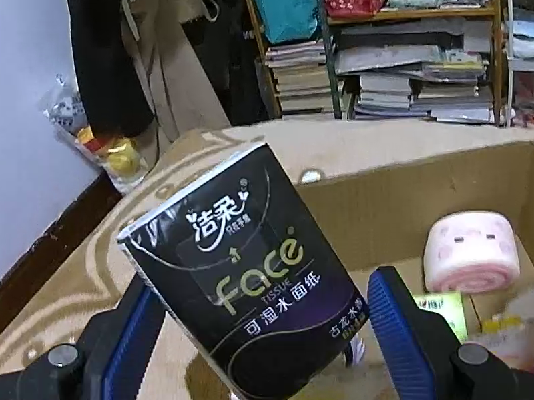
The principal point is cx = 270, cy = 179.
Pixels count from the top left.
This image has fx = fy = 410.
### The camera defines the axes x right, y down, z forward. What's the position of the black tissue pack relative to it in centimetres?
(-0.5, 2.8, 10.1)

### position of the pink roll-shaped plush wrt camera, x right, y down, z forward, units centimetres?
(15.5, 6.7, 27.7)

